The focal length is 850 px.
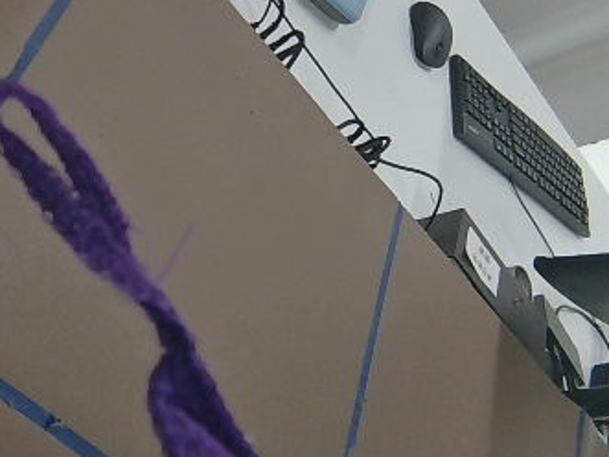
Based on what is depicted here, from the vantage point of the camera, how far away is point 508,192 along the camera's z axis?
1.336 m

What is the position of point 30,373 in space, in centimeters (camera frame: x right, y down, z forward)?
(-15.8, 8.4, 49.0)

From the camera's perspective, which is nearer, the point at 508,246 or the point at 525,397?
the point at 525,397

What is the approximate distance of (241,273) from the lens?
0.658 m

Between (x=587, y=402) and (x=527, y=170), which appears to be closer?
(x=587, y=402)

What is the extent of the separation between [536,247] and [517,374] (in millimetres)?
421

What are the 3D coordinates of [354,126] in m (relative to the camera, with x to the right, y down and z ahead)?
(0.057, -0.117, 0.980)

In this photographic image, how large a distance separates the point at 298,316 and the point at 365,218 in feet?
0.493

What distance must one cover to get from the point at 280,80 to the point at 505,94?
76.6 cm

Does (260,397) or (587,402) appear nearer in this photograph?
(260,397)

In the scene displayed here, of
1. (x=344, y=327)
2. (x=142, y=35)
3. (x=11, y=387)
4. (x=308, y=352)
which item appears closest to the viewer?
(x=11, y=387)

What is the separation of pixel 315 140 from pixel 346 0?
1.061 ft

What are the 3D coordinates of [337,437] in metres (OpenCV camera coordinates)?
(0.025, 0.166, 0.705)

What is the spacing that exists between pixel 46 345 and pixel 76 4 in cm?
23.9

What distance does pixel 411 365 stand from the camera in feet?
2.682

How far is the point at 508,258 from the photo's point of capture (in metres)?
1.276

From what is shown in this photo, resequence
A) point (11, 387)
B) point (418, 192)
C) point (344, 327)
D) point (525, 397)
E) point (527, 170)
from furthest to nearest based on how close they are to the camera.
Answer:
point (527, 170)
point (418, 192)
point (525, 397)
point (344, 327)
point (11, 387)

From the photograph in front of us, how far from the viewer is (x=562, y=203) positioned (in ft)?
4.791

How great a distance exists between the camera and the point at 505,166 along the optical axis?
4.364 ft

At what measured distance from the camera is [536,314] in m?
1.161

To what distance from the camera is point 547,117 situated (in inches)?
61.61

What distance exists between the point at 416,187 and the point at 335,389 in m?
0.445

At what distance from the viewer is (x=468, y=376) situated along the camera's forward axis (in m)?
0.897
